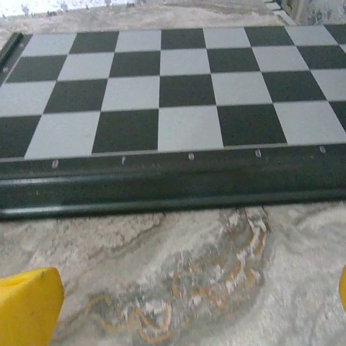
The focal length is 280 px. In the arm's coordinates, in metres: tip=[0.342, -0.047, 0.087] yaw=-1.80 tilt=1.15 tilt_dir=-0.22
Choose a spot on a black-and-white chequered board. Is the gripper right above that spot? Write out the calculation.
Black-and-white chequered board: pixel (184, 94)
Where the gripper would land: (203, 328)
Gap right in the picture: about -0.011 m
Gap up in the picture: about 0.142 m
Picture right, in the arm's axes = (cos(yaw), sin(yaw)) = (cos(-1.80), sin(-1.80)) = (-0.227, -0.974)
Picture up, in the arm's axes = (-sin(yaw), cos(yaw)) = (0.974, -0.227)
Move = gap right * picture right + gap up * picture up = -0.011 * (-0.227, -0.974) + 0.142 * (0.974, -0.227) = (0.141, -0.022) m
New position = tip + move = (0.342, -0.047) + (0.141, -0.022) = (0.483, -0.069) m
Length of the move = sqrt(0.141^2 + (-0.022)^2) = 0.143 m
Lined up (within 0.02 m)? 0.143 >= 0.02, so no
